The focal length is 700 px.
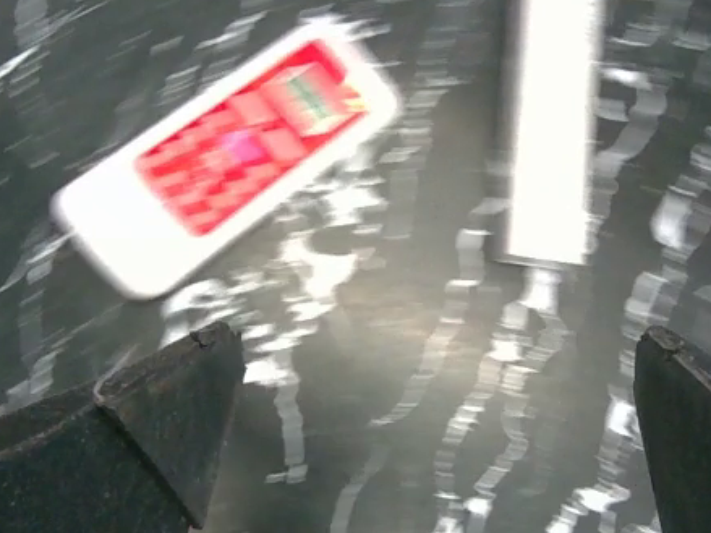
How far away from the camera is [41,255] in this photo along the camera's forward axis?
29.7cm

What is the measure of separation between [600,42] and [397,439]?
0.720ft

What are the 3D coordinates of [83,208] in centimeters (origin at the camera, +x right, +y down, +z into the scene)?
(-10.3, -2.3, 28.9)

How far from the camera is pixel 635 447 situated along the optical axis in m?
0.32

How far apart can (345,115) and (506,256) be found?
96 mm

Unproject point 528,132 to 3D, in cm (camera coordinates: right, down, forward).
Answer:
(7.8, -6.0, 30.6)

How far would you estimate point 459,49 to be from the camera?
331 millimetres

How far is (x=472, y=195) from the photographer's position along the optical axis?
0.32 meters

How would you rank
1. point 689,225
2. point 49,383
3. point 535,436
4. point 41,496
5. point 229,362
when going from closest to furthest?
point 41,496, point 229,362, point 49,383, point 535,436, point 689,225

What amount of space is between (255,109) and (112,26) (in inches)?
2.79

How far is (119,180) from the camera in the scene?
0.29m

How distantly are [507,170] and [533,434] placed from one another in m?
0.12

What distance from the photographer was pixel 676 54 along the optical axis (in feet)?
1.14

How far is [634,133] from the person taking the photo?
0.34m

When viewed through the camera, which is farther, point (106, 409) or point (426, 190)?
point (426, 190)

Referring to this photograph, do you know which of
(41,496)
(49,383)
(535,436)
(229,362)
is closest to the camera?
(41,496)

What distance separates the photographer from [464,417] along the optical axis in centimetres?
31.0

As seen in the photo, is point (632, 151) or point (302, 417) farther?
point (632, 151)

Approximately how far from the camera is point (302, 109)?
301 millimetres

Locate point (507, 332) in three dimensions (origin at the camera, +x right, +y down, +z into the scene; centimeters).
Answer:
(7.0, 3.1, 31.7)

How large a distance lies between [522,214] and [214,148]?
0.13 m

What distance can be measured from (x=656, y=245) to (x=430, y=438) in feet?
0.48

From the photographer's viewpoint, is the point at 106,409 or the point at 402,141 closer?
the point at 106,409
